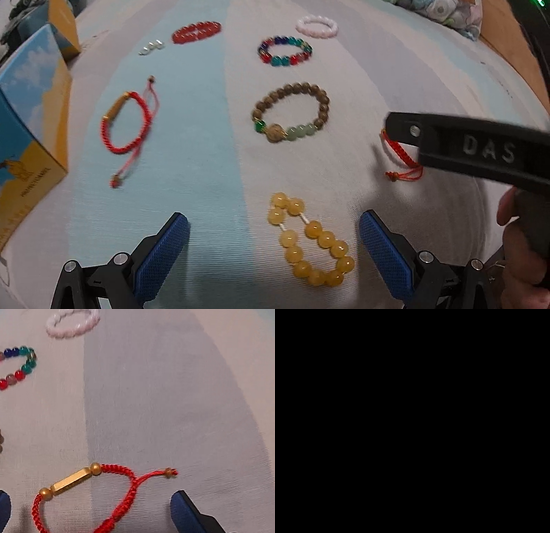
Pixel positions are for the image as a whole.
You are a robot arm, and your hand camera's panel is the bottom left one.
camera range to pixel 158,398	18.1 cm
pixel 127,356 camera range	20.7 cm
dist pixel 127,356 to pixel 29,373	9.8 cm
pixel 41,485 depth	13.2 cm
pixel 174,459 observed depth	15.3 cm
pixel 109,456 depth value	14.9 cm
